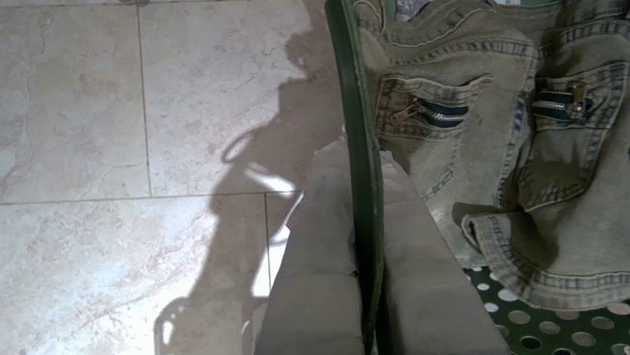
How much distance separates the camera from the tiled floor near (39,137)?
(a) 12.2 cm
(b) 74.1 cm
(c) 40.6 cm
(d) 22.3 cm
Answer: b
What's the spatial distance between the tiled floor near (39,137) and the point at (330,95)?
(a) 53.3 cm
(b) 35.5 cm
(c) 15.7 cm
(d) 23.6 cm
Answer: a
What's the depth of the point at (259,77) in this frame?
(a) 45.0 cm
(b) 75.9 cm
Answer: b
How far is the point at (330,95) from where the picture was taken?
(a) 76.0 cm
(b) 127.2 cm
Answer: a
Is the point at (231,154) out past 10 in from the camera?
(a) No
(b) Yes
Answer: b
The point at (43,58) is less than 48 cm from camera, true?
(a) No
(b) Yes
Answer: a
